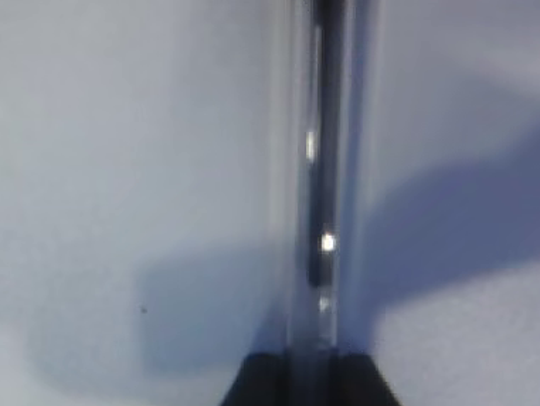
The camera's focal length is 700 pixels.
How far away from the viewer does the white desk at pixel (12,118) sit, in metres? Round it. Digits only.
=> 0.10
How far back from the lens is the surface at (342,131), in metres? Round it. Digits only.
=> 0.10
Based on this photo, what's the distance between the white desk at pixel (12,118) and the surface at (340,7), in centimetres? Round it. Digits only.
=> 5
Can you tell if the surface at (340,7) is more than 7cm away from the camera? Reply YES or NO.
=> YES
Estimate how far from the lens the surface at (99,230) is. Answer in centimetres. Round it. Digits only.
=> 11
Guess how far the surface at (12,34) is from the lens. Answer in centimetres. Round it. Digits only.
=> 10
